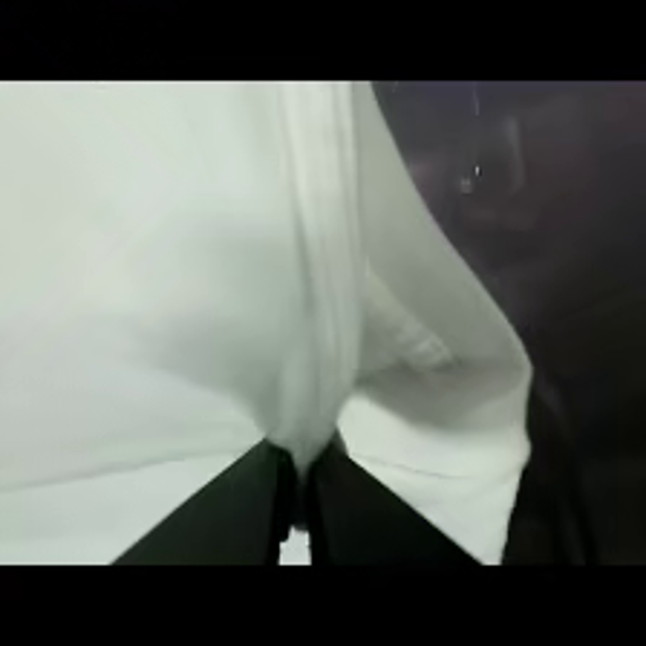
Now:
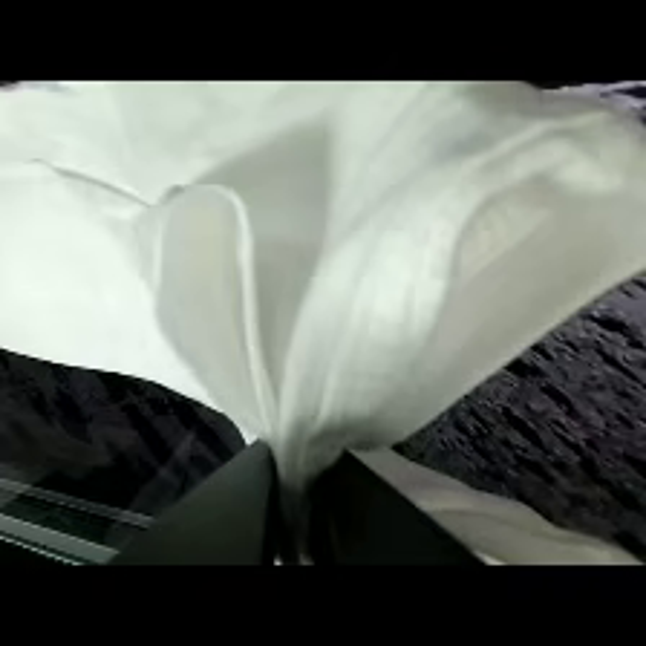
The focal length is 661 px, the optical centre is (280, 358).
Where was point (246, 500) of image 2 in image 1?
on the gripper
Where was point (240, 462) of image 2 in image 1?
on the gripper
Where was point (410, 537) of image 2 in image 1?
on the gripper
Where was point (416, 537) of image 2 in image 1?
on the gripper
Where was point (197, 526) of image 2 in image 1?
on the gripper
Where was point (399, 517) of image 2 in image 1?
on the gripper
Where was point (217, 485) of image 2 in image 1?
on the gripper
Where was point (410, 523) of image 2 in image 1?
on the gripper
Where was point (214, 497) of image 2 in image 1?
on the gripper
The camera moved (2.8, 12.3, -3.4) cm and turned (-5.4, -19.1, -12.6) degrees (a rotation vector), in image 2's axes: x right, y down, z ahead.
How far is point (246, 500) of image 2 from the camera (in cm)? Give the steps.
In image 1: it moves with the camera, so can't triangulate
Depth by eye ~ 14.9 cm
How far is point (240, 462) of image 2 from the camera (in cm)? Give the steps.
In image 1: it moves with the camera, so can't triangulate
Depth by eye ~ 17.0 cm
